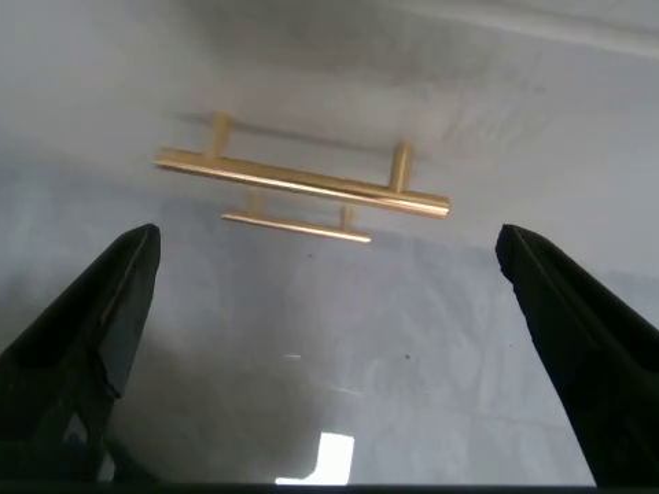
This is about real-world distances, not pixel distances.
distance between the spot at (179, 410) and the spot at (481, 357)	15.7 in.
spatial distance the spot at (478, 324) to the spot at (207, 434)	15.0 in.
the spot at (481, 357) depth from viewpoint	22.9 in.
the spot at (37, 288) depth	22.6 in.
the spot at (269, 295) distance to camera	22.5 in.
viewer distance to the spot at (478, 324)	22.9 in.
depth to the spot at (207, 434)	23.1 in.
